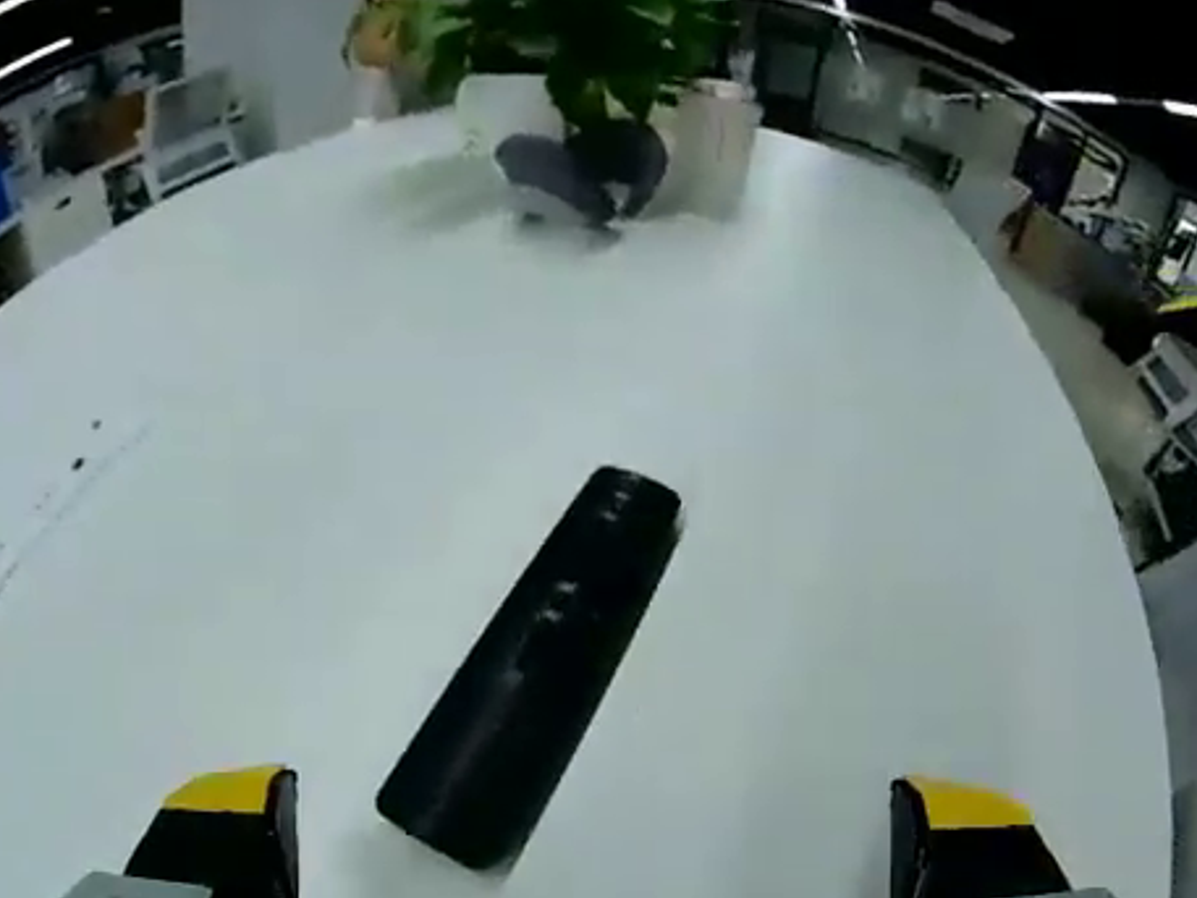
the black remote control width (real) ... 41 mm
